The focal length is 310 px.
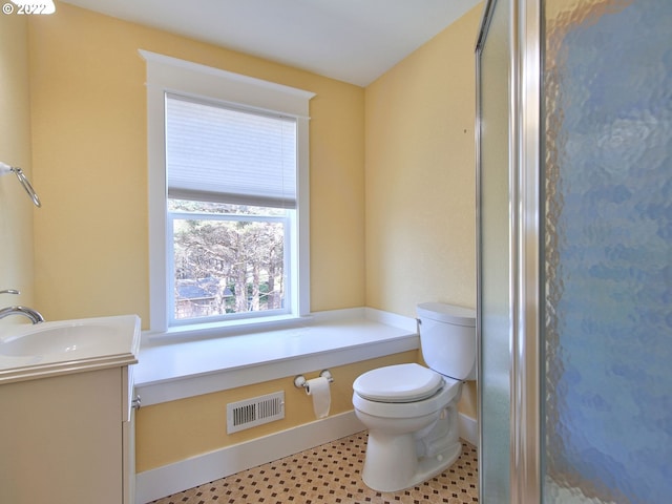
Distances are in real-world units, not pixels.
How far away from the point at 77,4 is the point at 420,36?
6.36ft

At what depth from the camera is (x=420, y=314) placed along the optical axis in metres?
1.78

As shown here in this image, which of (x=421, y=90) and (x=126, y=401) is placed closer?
(x=126, y=401)

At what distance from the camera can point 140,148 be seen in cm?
183

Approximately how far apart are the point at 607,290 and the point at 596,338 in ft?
0.29

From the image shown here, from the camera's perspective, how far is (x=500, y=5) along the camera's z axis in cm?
78

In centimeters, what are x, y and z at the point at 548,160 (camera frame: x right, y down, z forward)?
(40, -17, 58)

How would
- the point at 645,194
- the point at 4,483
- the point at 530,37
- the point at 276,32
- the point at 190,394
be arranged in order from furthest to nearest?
1. the point at 276,32
2. the point at 190,394
3. the point at 4,483
4. the point at 530,37
5. the point at 645,194

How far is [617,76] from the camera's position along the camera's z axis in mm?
528

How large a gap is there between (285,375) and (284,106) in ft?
5.93

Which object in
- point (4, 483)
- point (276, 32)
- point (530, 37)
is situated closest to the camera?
point (530, 37)

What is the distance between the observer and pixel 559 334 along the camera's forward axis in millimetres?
573

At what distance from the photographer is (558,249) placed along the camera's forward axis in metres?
0.57

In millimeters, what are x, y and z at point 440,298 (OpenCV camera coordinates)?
(651, 291, 1927)

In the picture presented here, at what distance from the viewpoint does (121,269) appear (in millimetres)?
1787

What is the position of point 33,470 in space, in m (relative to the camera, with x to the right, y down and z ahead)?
(-0.85, 0.61, 0.86)

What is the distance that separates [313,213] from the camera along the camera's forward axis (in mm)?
2381

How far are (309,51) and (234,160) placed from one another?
0.88 metres

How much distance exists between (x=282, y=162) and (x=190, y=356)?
1.42 meters

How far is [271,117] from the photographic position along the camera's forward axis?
7.28ft

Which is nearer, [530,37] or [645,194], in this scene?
[645,194]

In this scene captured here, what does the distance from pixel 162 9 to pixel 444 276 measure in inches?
86.7

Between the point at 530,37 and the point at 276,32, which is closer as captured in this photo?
the point at 530,37
